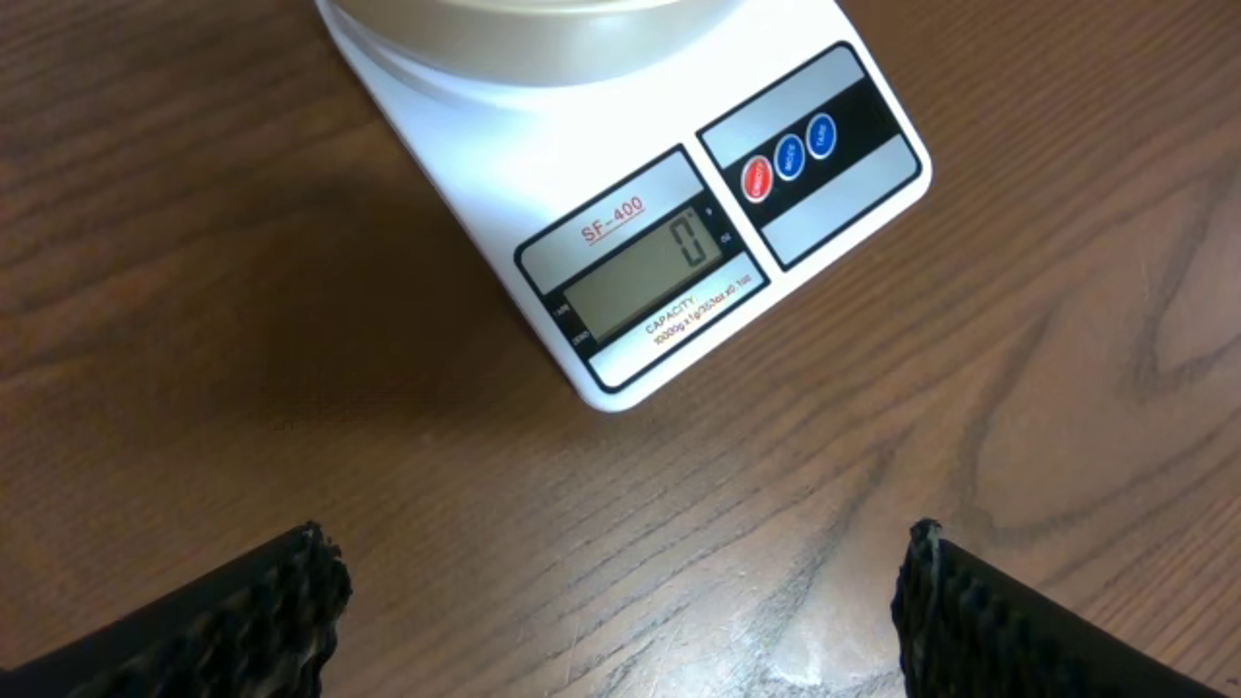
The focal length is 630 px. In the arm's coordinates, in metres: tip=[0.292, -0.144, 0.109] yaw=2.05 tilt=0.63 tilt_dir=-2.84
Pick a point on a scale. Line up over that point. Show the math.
Scale: at (662, 187)
Going straight down, the gripper lands at: (578, 506)
Error right in the image ≈ 0.024 m
Error up in the image ≈ 0.102 m
Image right, in the arm's axes = (cos(yaw), sin(yaw)) = (cos(2.05), sin(2.05)) = (-0.461, 0.887)
Image up, in the arm's axes = (-sin(yaw), cos(yaw)) = (-0.887, -0.461)
Move = error right * image right + error up * image up = 0.024 * (-0.461, 0.887) + 0.102 * (-0.887, -0.461) = (-0.102, -0.026) m
Target = tip + move = (0.292, -0.144) + (-0.102, -0.026) = (0.190, -0.170) m
Length of the move = sqrt((-0.102)^2 + (-0.026)^2) = 0.105 m
Lined up before moving (within 0.02 m)? 0.105 >= 0.02, so no
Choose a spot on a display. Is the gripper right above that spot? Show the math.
Display: at (673, 253)
Going straight down, the gripper lands at: (578, 506)
Error right in the image ≈ 0.029 m
Error up in the image ≈ 0.082 m
Image right, in the arm's axes = (cos(yaw), sin(yaw)) = (cos(2.05), sin(2.05)) = (-0.461, 0.887)
Image up, in the arm's axes = (-sin(yaw), cos(yaw)) = (-0.887, -0.461)
Move = error right * image right + error up * image up = 0.029 * (-0.461, 0.887) + 0.082 * (-0.887, -0.461) = (-0.086, -0.012) m
Target = tip + move = (0.292, -0.144) + (-0.086, -0.012) = (0.206, -0.156) m
Length of the move = sqrt((-0.086)^2 + (-0.012)^2) = 0.087 m
Lined up (within 0.02 m)? 0.087 >= 0.02, so no
